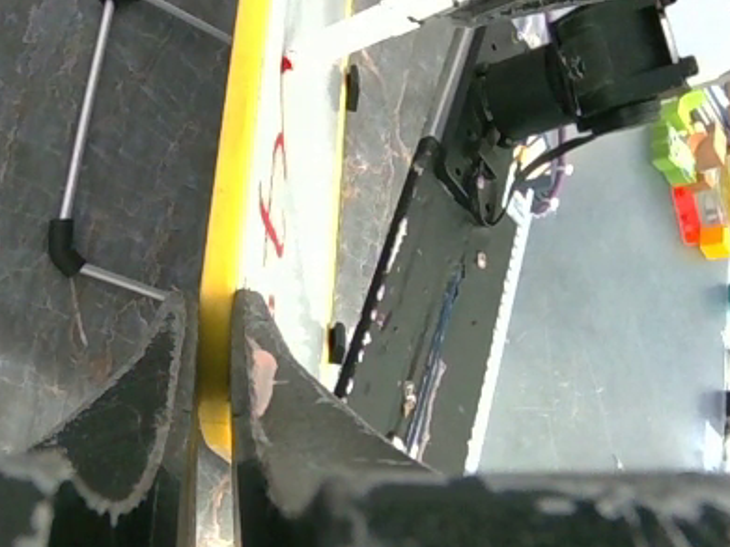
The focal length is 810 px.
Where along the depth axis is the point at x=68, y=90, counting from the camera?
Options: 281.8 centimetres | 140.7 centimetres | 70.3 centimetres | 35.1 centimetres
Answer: 35.1 centimetres
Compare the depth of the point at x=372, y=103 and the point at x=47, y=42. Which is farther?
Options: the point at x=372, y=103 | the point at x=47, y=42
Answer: the point at x=372, y=103
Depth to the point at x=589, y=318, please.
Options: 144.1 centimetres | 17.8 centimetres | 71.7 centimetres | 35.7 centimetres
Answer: 71.7 centimetres
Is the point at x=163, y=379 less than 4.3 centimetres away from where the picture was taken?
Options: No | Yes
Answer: No
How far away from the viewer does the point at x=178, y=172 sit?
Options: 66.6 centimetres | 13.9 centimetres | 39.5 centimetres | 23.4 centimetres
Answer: 39.5 centimetres
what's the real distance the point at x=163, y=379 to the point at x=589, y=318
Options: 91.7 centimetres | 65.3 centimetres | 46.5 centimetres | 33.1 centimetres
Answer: 65.3 centimetres
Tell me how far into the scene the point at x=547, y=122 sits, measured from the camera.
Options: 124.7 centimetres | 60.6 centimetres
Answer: 60.6 centimetres
